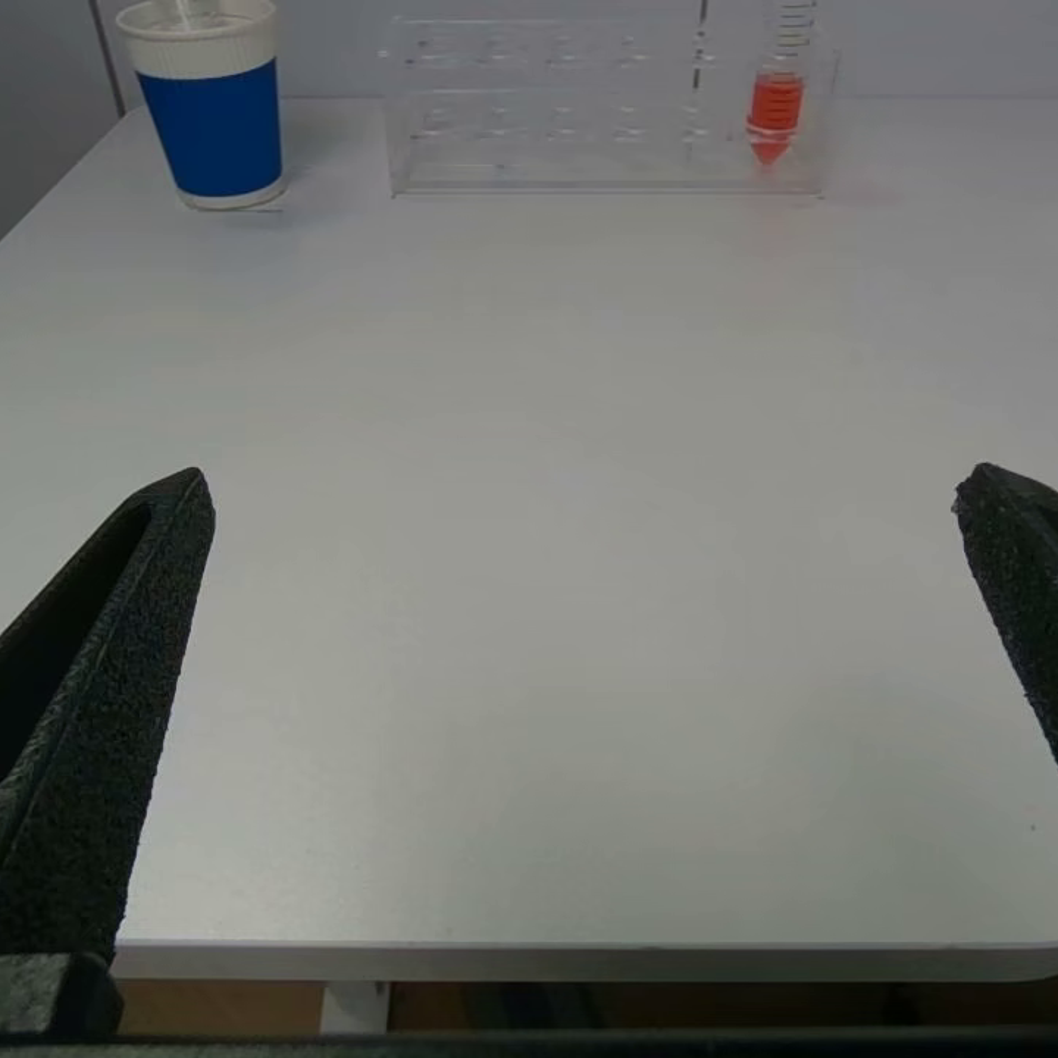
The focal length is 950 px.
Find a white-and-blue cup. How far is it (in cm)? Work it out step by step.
Location: (216, 105)
Opposite edges: (149, 107), (276, 100)
Apparent size = √((276 - 149)² + (107 - 100)²) = 127 px
Actual size ≈ 6.4 cm
Depth = focal length · actual size / apparent size = 950 · 6.4 / 127 = 47.9 cm
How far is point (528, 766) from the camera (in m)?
0.243
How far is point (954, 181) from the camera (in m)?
0.541
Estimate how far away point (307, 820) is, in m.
0.232
